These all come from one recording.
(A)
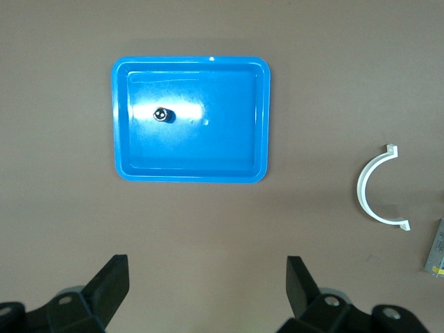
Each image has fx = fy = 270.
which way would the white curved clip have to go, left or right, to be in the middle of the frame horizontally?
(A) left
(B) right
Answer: A
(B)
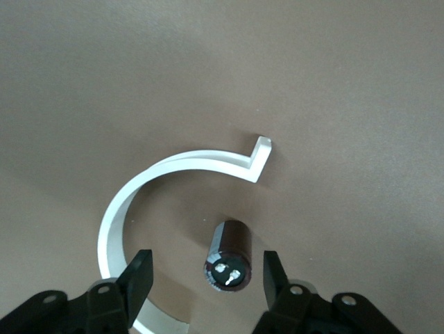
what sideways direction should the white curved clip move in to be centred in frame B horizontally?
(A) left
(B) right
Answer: B
